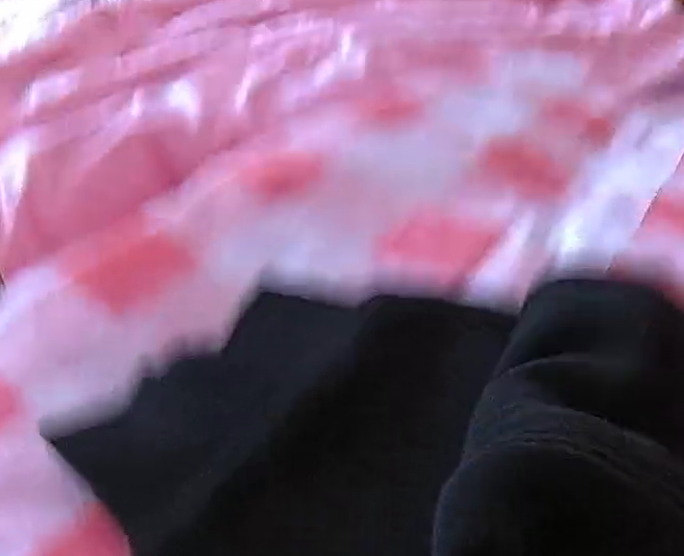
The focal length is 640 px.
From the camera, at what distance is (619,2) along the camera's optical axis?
3.912 feet

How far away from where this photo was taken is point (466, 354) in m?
0.24

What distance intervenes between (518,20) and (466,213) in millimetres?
718

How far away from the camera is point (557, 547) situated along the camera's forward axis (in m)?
0.11

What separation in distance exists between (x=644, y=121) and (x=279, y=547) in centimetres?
46.7

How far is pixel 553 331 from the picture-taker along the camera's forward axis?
0.697ft

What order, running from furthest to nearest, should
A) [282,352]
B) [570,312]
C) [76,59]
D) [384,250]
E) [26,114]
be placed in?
[76,59]
[26,114]
[384,250]
[282,352]
[570,312]

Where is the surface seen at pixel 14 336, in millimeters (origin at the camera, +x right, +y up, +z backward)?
(-159, -19, -282)

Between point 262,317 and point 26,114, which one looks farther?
point 26,114

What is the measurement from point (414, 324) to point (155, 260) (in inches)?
5.58

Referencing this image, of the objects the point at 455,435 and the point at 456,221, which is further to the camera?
the point at 456,221

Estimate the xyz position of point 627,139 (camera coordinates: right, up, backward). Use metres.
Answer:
(0.215, 0.117, -0.464)

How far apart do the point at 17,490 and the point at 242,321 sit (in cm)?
12.0

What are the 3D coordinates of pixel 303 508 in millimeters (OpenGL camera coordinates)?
(-13, -70, -190)

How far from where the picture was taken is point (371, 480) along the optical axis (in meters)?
0.20

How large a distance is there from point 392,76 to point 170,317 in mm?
404

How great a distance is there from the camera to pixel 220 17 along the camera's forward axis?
3.189 ft

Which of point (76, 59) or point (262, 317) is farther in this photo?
point (76, 59)

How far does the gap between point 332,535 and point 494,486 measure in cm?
8.8

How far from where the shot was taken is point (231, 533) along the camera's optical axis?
18.2 cm

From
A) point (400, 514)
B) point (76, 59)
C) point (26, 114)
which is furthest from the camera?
point (76, 59)

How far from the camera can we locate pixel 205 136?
0.52 m

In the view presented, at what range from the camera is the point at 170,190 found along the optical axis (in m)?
0.50
